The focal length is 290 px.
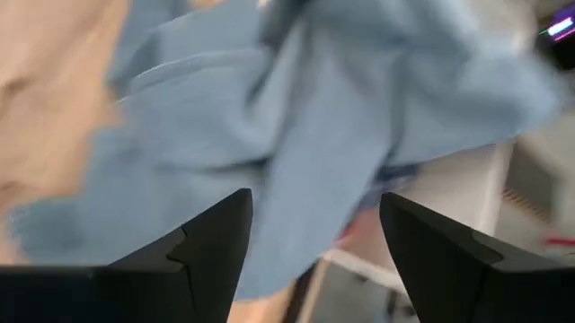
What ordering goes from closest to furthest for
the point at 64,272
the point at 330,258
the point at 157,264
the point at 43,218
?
the point at 64,272 → the point at 157,264 → the point at 43,218 → the point at 330,258

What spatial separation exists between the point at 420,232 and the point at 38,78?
44.3cm

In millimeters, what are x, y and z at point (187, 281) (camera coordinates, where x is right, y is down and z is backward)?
(-20, 24, -59)

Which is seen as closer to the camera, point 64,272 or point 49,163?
point 64,272

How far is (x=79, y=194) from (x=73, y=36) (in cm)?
20.0

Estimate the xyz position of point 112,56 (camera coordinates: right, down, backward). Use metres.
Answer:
(-0.229, -0.142, -0.384)

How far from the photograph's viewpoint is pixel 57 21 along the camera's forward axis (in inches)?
14.23

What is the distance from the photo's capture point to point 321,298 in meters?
0.481

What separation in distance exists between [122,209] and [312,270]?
0.297 metres

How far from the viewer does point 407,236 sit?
3.42 inches

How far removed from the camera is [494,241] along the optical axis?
2.67 inches

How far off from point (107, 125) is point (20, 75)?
10.3cm

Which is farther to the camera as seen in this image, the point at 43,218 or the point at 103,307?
the point at 43,218

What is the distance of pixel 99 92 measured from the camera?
374mm

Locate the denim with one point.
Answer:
(296, 135)

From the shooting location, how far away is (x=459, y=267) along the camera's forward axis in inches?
2.55

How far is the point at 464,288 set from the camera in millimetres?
64

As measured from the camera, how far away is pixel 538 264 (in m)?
0.058
